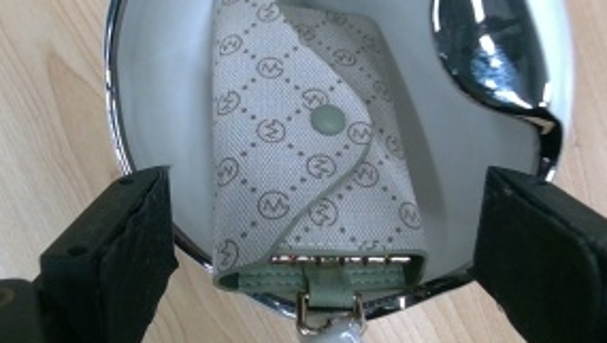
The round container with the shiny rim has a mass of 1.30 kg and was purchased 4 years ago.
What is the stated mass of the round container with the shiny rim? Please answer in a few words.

1.30 kg

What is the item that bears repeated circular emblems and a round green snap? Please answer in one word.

Pouch

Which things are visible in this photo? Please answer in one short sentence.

A patterned pouch with a green snap and a metal clasp, a round pale container with a shiny rim, a glossy black object, and two black gripper fingers are visible above a wooden surface.

At what distance from the camera does the key pouch at pixel [312, 156] appear? A rough figure will do. Don't use digits.

One hundred thirty-two millimetres

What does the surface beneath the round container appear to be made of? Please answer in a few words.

Light-coloured wood

